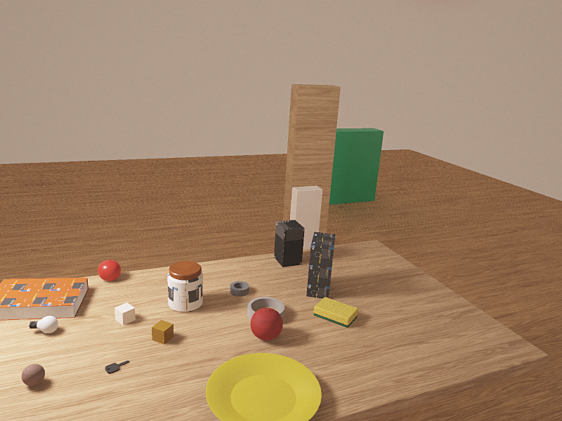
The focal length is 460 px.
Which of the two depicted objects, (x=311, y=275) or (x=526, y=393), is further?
(x=526, y=393)

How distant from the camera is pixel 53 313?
3.564 feet

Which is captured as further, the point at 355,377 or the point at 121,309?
the point at 121,309

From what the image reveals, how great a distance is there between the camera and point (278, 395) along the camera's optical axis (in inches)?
34.94

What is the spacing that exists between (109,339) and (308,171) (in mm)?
2074

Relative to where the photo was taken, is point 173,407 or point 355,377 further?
point 355,377

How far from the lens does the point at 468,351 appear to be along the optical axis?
1.064 metres

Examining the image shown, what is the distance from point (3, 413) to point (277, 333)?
1.764 feet

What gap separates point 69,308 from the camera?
1.089 metres

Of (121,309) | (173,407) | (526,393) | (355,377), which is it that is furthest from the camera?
(526,393)

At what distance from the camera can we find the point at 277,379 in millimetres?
930

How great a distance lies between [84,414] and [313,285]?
24.73 inches

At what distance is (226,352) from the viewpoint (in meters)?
1.008

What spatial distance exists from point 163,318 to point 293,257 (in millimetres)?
459

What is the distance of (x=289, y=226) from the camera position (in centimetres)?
140.2

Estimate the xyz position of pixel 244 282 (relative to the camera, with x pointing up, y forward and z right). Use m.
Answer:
(-0.198, 1.271, -0.102)

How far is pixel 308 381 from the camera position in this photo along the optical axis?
0.911 meters

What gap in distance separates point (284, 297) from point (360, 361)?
0.995ft

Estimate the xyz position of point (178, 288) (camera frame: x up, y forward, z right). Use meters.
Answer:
(-0.188, 1.119, -0.248)

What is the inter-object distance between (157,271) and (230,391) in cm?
55.1

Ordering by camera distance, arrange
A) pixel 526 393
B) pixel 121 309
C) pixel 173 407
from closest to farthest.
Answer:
1. pixel 173 407
2. pixel 121 309
3. pixel 526 393

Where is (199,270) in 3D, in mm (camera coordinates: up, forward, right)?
(-149, 1140, -201)

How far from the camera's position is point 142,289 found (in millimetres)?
1240
